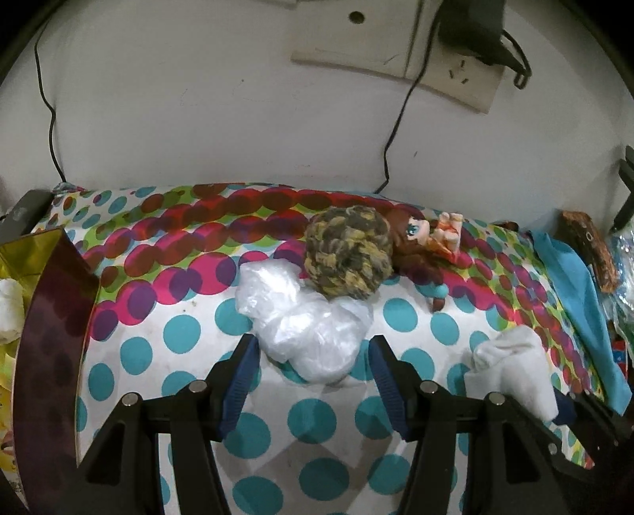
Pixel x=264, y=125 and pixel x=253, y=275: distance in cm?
Around 13.1 centimetres
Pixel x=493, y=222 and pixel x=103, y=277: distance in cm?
Around 40.6 centimetres
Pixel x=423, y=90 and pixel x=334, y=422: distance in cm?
Around 23.4 centimetres
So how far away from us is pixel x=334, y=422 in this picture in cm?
Around 10.7 centimetres
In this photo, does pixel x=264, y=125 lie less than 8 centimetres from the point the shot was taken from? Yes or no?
No
